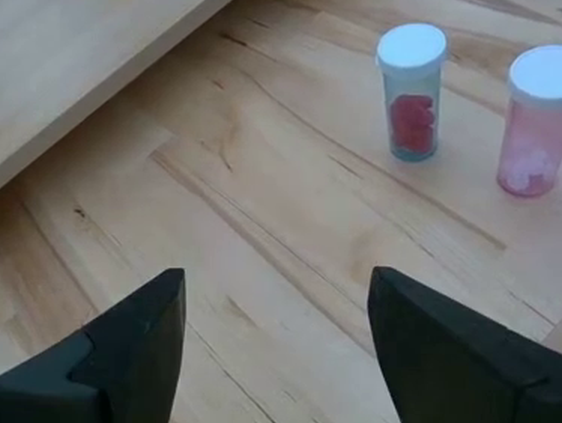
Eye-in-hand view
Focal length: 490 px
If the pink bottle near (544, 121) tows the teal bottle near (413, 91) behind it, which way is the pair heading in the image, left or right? right
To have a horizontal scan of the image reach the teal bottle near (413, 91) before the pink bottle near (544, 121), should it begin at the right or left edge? left
